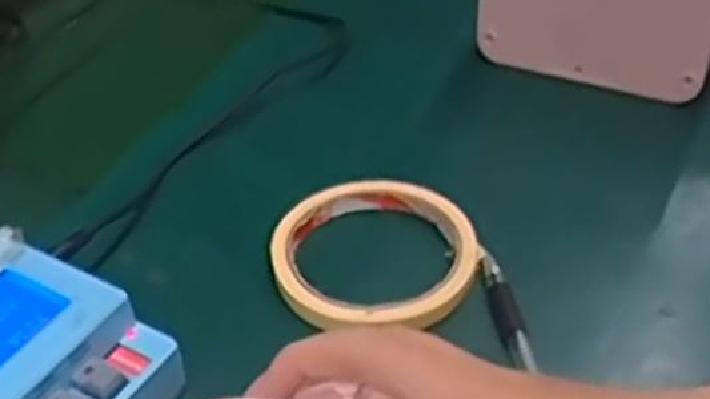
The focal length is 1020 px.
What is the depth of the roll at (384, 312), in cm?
47.0
